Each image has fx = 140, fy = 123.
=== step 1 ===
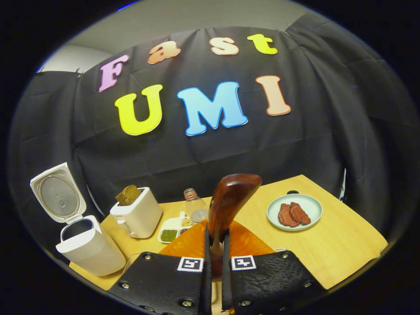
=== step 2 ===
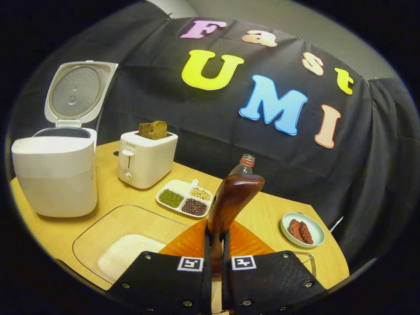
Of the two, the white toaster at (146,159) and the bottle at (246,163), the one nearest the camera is the bottle.
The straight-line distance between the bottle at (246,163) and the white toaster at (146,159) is 25.6 cm.
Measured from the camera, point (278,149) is 70.2 cm away.
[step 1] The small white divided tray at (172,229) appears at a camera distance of 46.2 cm.
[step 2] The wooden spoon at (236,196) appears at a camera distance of 8.5 cm.
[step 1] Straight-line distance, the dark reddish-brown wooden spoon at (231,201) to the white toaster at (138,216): 47.7 cm.
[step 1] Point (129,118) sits 74.5 cm from the camera.
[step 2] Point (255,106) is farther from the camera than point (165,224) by 39.3 cm.
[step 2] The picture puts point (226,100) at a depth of 69.9 cm.
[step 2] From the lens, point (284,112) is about 66.5 cm away.
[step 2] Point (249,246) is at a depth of 8.3 cm.
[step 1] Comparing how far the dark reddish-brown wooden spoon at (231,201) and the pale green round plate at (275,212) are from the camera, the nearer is the dark reddish-brown wooden spoon.
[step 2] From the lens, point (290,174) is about 70.7 cm away.
